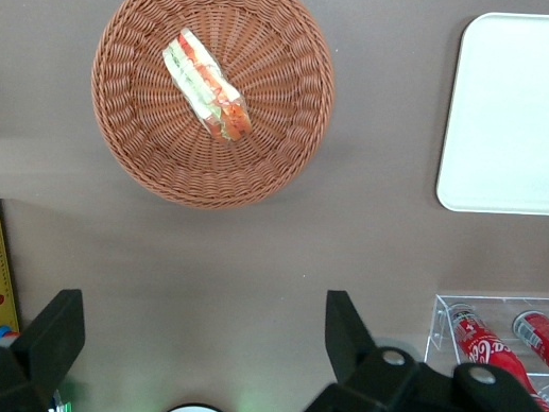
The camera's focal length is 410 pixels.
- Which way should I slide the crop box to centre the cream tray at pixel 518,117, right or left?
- Right.
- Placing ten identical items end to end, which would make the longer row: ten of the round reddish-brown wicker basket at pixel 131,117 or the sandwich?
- The round reddish-brown wicker basket.
